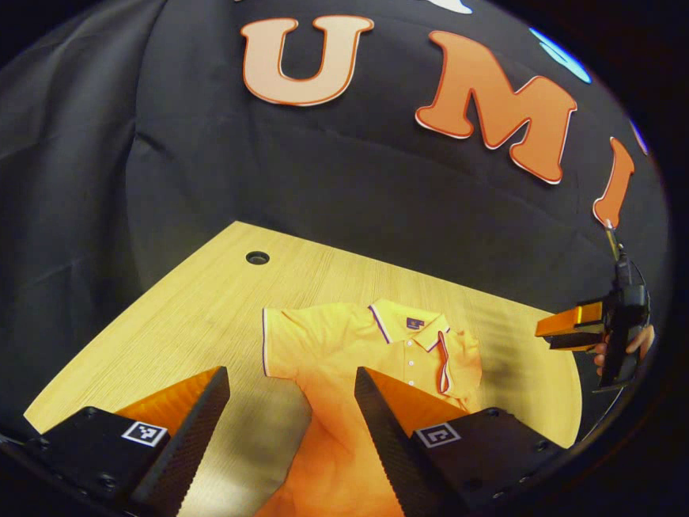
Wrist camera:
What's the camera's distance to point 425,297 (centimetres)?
about 59.9 cm
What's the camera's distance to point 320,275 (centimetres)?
about 58.4 cm
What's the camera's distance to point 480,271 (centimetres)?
about 63.0 cm
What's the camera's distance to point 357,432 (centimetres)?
about 26.9 cm
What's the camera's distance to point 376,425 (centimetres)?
about 10.3 cm
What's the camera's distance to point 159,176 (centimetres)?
about 52.4 cm
